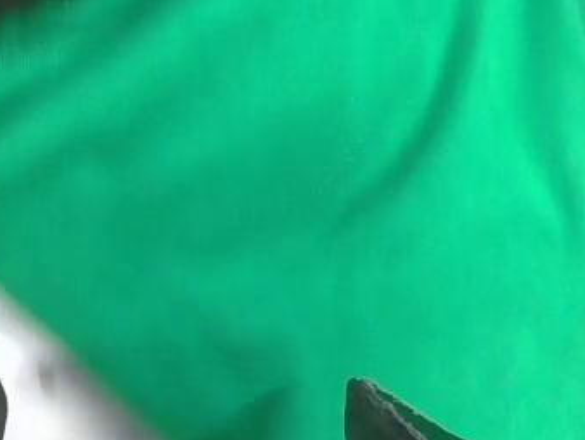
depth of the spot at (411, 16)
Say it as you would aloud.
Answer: Two hundred two millimetres
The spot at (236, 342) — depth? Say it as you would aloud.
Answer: One hundred sixty-seven millimetres
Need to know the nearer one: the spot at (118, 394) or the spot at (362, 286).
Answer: The spot at (118, 394)
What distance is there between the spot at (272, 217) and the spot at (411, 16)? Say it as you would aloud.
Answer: Seventy-four millimetres
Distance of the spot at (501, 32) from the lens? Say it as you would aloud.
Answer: Two hundred twenty-one millimetres
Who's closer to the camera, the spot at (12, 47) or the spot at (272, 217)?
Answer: The spot at (12, 47)
